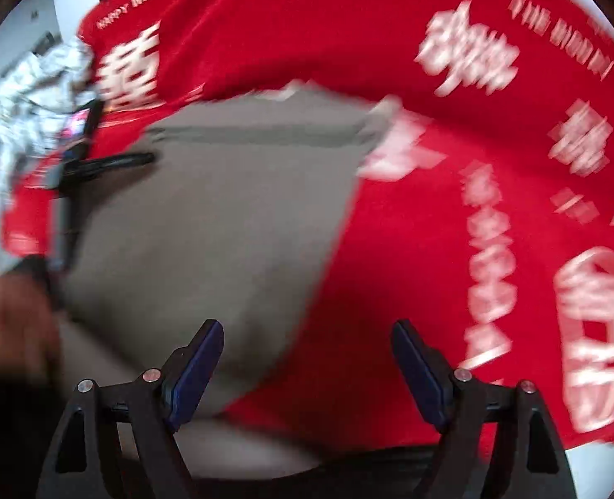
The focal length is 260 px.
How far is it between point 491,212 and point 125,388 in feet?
1.124

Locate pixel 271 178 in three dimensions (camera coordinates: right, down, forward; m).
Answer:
(-0.037, -0.074, 0.260)

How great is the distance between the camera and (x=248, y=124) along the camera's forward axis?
0.334 meters

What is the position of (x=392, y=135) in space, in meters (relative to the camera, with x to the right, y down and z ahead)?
(0.134, -0.180, 0.359)

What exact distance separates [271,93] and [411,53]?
0.984 feet

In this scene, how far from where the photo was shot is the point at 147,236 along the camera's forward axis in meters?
0.219

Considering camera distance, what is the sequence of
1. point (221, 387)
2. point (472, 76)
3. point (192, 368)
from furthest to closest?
point (472, 76)
point (221, 387)
point (192, 368)

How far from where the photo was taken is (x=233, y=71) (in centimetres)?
43.9

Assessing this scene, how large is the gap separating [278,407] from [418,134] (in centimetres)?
42.9

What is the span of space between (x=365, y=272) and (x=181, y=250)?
6.16 inches

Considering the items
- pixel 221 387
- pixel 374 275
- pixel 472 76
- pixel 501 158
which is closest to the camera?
pixel 221 387

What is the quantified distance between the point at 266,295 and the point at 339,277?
0.056 m

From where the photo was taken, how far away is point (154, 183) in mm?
268

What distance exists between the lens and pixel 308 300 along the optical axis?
0.181 m

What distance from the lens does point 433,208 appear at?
237mm

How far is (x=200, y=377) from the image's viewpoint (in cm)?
8.2

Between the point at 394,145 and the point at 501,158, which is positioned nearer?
the point at 394,145

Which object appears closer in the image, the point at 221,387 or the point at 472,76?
the point at 221,387

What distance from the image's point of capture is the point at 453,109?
36.5 centimetres

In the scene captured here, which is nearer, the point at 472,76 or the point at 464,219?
the point at 464,219

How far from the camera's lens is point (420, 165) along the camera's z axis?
0.292 meters

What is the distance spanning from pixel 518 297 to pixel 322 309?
18.6 cm

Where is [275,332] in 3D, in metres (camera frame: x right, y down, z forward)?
(-0.021, 0.056, 0.168)
